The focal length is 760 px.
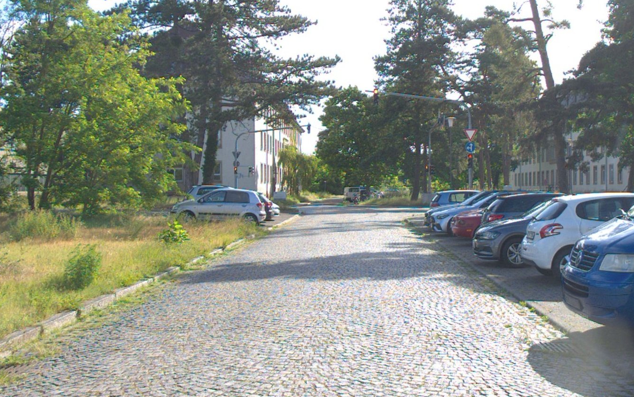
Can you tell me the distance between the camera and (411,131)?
7334cm

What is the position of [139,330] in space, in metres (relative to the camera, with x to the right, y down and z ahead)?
(-2.01, 1.43, 8.86)

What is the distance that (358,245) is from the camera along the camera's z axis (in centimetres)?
2058

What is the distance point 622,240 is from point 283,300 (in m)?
4.82

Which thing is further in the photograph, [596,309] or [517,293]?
[517,293]

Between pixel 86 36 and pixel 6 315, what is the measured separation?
2151cm

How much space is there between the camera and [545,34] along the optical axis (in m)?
47.1

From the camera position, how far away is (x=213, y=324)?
29.6 feet

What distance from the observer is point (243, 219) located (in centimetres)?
2838

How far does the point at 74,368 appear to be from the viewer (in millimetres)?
7188

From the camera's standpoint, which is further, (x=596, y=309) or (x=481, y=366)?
(x=596, y=309)

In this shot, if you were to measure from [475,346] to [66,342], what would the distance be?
442 cm

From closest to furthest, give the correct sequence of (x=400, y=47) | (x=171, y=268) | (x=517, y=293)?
(x=517, y=293), (x=171, y=268), (x=400, y=47)

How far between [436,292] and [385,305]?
1.63m

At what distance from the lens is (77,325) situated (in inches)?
378

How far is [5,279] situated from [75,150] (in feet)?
61.7

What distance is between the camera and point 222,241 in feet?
68.6

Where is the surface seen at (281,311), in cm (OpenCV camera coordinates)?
(-44, 136, 969)

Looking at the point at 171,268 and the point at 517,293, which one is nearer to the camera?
the point at 517,293

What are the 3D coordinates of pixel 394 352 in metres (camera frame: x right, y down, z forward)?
(0.75, 1.42, 7.35)

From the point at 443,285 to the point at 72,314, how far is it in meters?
5.78

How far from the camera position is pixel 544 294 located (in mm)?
11534

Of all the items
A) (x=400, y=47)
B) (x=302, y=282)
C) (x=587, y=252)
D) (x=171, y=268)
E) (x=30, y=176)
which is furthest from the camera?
(x=400, y=47)
